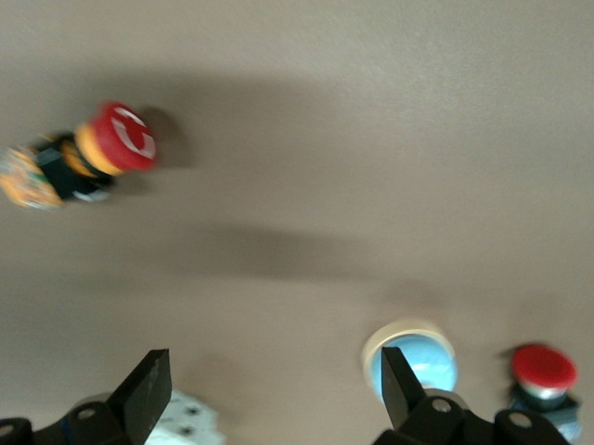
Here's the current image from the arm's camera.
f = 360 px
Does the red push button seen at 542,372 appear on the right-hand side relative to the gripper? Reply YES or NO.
YES
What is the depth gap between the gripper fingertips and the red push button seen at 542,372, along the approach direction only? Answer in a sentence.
It's 7.8 centimeters.
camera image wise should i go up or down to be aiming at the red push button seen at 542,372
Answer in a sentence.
It has to go down to point at the red push button seen at 542,372.
